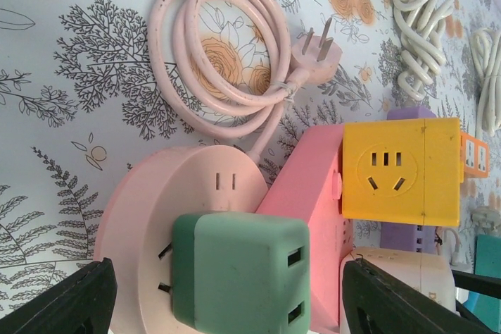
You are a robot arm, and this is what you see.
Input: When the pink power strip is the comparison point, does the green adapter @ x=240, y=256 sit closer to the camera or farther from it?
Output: closer
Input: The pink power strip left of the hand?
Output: No.
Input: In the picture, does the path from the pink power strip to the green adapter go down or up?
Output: down
